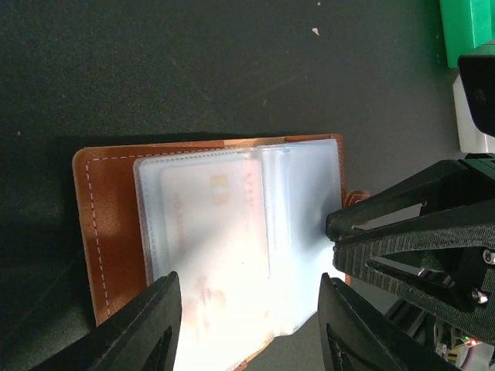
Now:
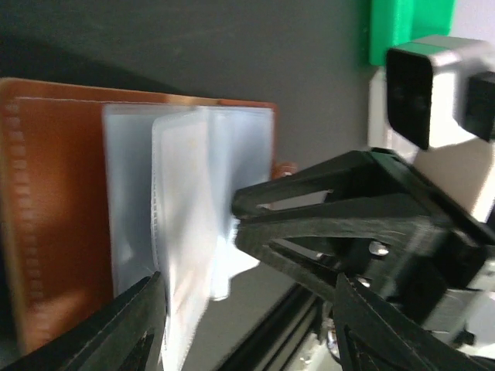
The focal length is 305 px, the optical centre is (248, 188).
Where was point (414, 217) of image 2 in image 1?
out of view
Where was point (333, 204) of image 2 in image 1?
[429, 216]
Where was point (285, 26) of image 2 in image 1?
[352, 58]
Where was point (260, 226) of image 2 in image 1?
[355, 244]
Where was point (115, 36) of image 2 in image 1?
[220, 102]
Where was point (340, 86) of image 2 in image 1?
[418, 98]
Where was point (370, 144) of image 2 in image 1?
[463, 151]
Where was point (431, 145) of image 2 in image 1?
out of view
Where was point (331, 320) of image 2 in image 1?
[447, 348]
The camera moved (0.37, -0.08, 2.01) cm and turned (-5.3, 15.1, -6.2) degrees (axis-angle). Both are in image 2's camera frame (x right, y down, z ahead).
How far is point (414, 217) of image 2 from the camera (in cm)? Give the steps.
In image 1: out of view, so can't triangulate
Estimated depth: about 12.1 cm
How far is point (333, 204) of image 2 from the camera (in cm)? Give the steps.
In image 1: (429, 216)
Lens distortion: small
With the camera's turn undone = (429, 216) rotated by (5.3, -15.1, 6.2) degrees = (330, 199)
Parallax in y = 199 - 204 = -5 px, too small to triangulate
Estimated depth: about 13.5 cm
